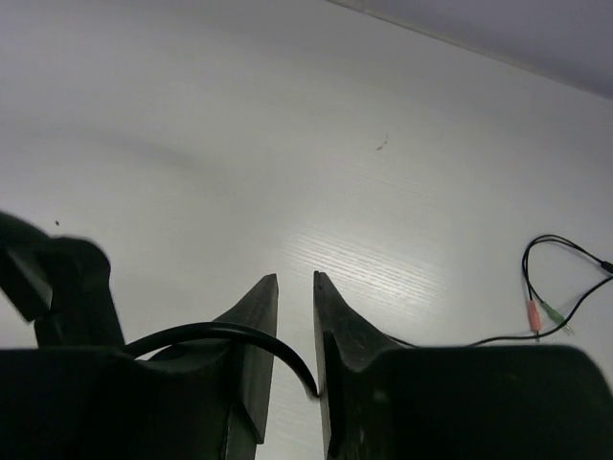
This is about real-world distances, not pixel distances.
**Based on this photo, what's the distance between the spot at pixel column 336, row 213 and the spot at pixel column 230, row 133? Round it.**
0.16 m

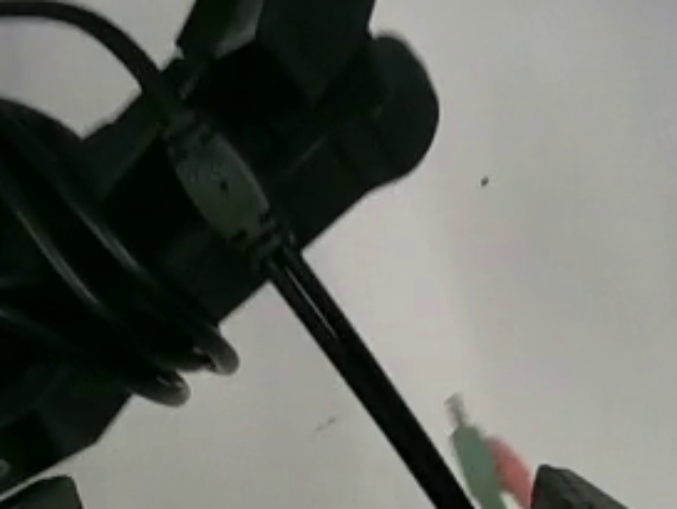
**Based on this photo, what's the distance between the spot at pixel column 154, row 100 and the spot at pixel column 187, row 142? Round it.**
0.01 m

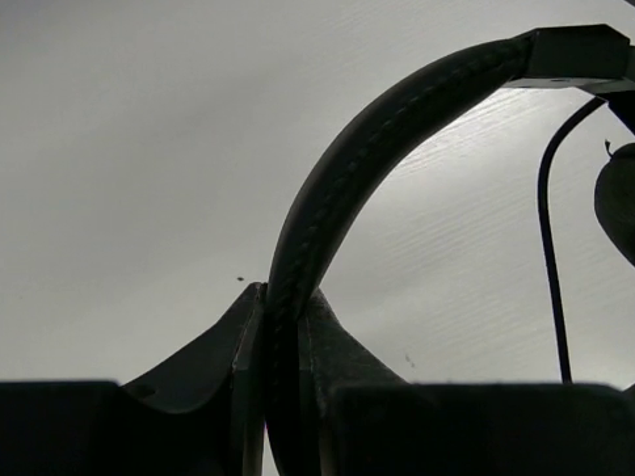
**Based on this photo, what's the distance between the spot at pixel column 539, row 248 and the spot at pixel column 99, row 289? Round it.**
0.35 m

